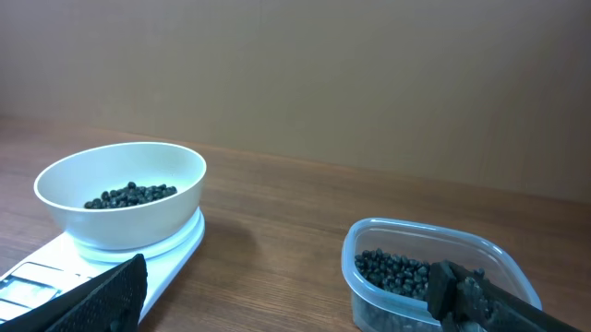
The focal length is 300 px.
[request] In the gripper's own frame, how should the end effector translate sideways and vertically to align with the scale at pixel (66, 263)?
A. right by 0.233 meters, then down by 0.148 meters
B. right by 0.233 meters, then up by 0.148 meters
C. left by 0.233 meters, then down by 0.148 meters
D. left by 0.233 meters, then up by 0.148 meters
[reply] C
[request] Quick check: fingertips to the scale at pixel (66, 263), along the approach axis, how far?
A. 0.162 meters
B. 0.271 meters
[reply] A
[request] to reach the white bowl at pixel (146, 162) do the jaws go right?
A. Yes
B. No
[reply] B
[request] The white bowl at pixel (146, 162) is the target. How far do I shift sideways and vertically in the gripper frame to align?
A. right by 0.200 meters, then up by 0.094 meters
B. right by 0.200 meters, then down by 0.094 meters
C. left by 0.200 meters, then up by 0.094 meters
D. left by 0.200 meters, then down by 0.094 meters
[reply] D
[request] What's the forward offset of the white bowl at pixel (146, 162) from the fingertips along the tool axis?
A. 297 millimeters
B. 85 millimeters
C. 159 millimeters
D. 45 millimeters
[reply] A
